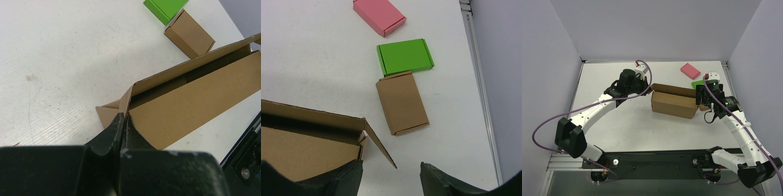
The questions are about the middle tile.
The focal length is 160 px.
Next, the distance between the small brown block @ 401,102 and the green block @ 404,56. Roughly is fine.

115 mm.

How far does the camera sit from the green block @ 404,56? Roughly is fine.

388 mm.

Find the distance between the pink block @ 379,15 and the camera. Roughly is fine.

406 mm.

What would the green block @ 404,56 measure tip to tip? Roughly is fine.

127 mm.

